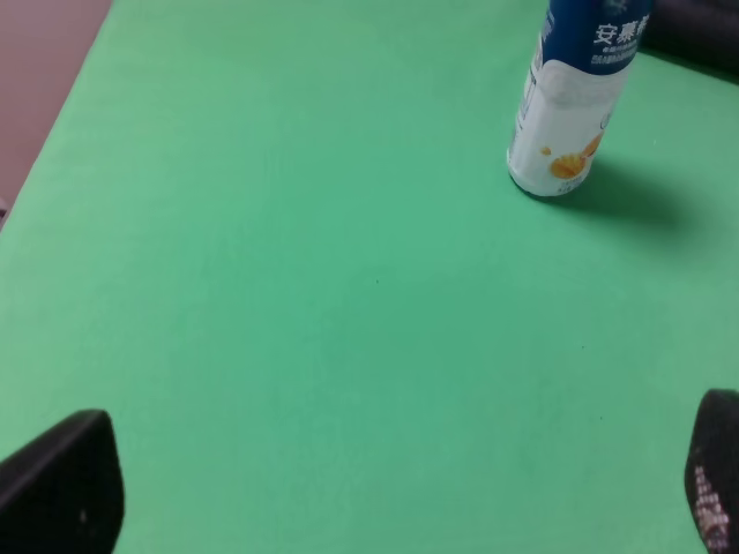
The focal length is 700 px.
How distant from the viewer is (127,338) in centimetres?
38.1

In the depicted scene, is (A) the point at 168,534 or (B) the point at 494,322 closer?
(A) the point at 168,534

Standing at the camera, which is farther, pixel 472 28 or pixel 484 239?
pixel 472 28

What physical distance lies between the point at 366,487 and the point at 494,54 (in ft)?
1.04

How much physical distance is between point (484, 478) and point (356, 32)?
328mm

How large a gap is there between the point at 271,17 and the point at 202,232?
0.19m

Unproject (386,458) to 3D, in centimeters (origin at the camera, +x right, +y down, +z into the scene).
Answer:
(0.9, 9.2, 34.9)

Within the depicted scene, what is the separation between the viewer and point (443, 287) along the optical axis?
0.40 meters

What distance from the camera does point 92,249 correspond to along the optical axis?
1.348ft

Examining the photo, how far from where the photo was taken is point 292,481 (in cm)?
34.2

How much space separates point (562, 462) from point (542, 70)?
0.20 m

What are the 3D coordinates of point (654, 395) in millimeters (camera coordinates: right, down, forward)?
(149, 64, 369)

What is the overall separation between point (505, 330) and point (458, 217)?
7.9 centimetres

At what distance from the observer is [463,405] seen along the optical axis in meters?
0.36

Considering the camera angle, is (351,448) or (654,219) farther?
(654,219)

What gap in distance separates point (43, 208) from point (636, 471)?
363mm

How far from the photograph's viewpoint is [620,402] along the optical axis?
36.7 cm

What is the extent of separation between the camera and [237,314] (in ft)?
1.28

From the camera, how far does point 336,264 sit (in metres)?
0.41

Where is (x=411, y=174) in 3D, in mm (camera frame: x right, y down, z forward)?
(28, -62, 444)

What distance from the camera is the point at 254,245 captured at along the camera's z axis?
41.5 centimetres

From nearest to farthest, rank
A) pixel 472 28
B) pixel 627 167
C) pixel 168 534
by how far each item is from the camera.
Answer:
pixel 168 534 → pixel 627 167 → pixel 472 28

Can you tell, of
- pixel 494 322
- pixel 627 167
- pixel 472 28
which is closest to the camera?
pixel 494 322
